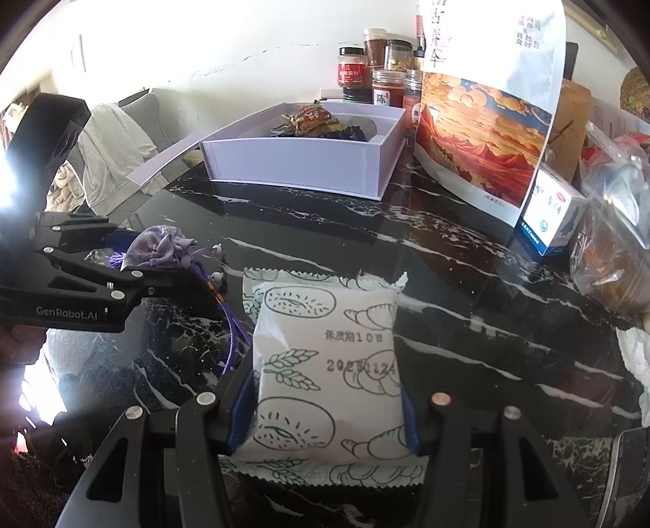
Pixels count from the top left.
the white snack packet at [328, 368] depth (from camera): 3.2 inches
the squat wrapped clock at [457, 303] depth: Not visible
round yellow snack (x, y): No round yellow snack in this image
